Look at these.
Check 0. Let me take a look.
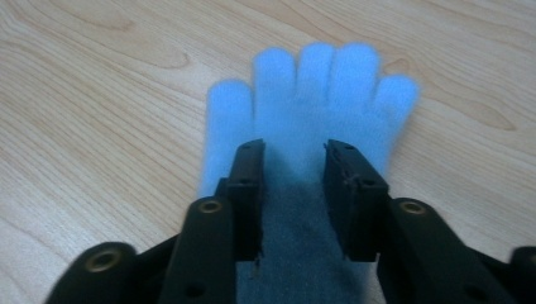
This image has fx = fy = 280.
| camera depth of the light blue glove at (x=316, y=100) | 4.2 inches |
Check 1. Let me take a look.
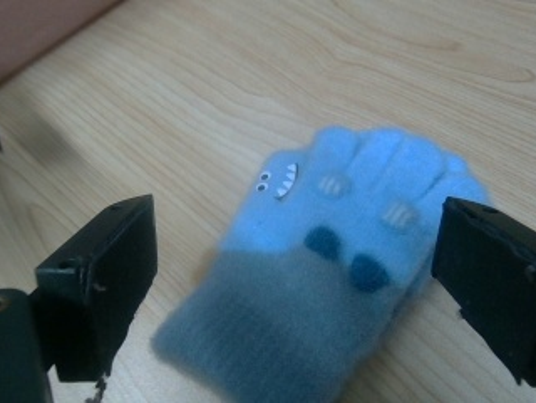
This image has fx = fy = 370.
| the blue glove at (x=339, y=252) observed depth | 5.2 inches |
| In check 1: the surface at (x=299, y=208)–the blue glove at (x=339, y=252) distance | 1.0 inches |
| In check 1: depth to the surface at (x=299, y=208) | 5.7 inches |
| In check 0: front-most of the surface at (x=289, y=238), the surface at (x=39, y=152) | The surface at (x=289, y=238) |
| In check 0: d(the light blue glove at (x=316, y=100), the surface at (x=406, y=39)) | 3.1 inches |
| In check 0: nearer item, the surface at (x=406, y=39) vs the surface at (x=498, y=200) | The surface at (x=498, y=200) |
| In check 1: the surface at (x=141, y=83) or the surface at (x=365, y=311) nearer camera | The surface at (x=365, y=311) |
